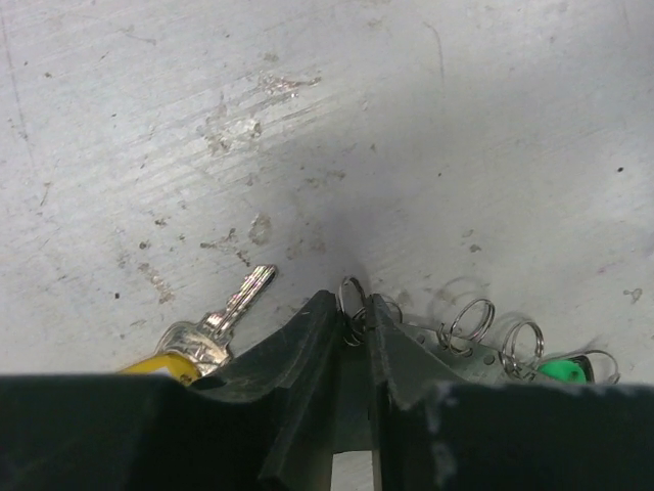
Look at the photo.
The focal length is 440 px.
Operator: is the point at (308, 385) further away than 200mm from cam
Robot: no
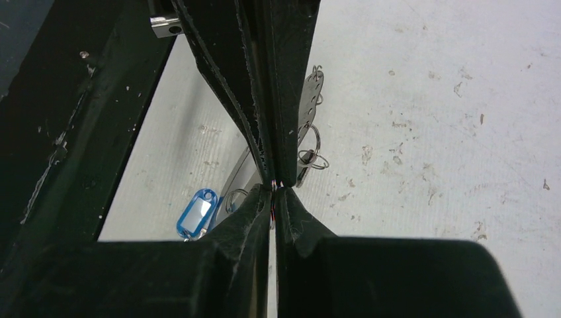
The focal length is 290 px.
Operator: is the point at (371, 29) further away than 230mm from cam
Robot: yes
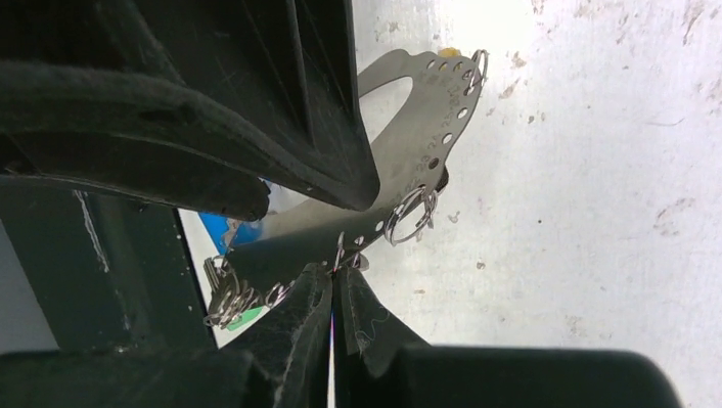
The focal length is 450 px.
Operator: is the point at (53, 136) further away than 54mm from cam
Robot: yes
